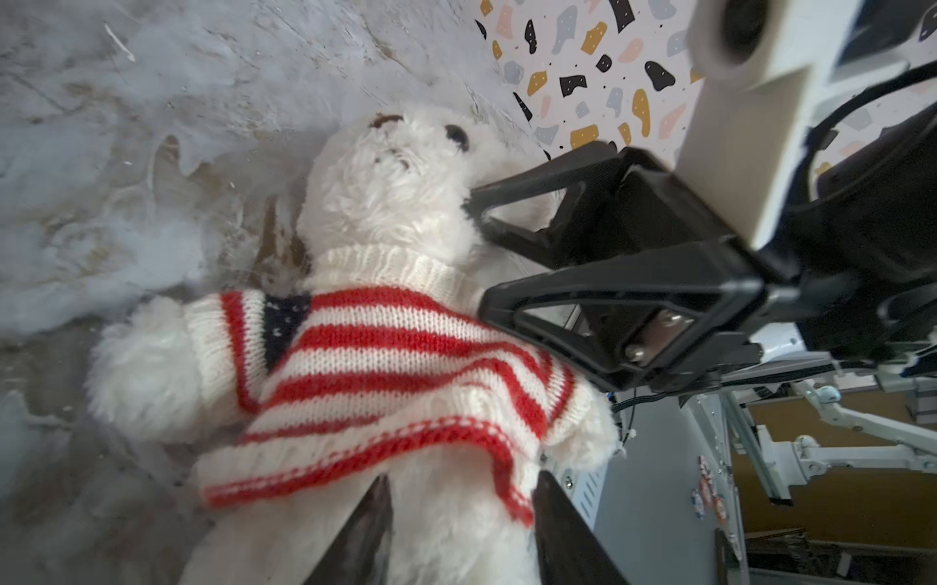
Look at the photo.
Along the approach vector, what's the offset from the TCP to the red-and-white striped knitted sweater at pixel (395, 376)? [cm]
Answer: ~3.1 centimetres.
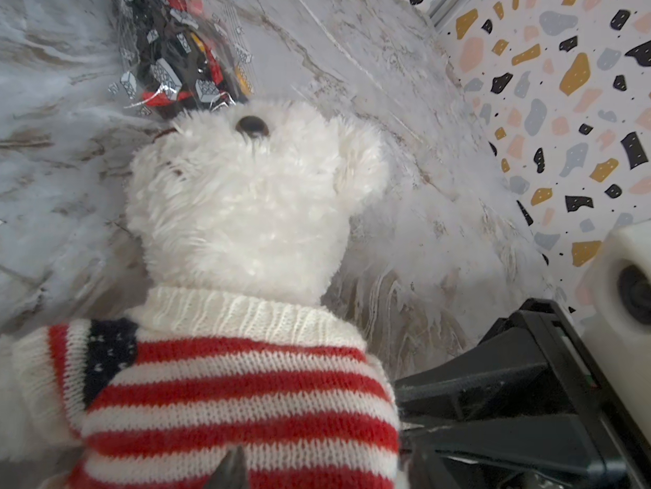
Along the approach vector, what's the offset from the TCP to the sleeve? [cm]
Answer: ~4.5 centimetres.
